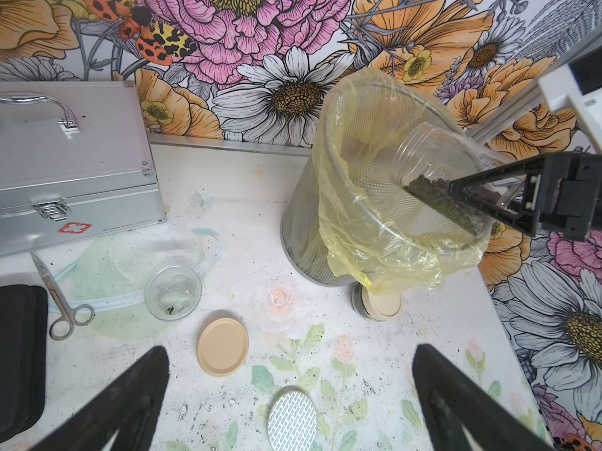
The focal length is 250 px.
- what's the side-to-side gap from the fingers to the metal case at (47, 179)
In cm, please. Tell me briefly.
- 28.8cm to the left.
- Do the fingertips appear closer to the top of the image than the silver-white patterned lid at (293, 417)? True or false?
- True.
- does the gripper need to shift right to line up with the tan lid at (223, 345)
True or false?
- false
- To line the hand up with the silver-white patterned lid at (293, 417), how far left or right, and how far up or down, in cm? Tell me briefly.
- Move 0.2cm to the left and 35.4cm down.
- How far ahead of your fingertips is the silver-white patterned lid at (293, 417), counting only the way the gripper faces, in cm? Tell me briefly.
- 16.1cm from the fingertips.
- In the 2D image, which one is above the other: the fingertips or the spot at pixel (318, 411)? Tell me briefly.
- In the 2D image, the fingertips are above the spot at pixel (318, 411).
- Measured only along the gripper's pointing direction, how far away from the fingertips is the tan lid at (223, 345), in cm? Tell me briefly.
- Estimated 21.2cm.
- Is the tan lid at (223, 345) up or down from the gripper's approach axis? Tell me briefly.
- You'd move down.
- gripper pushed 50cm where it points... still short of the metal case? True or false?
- false
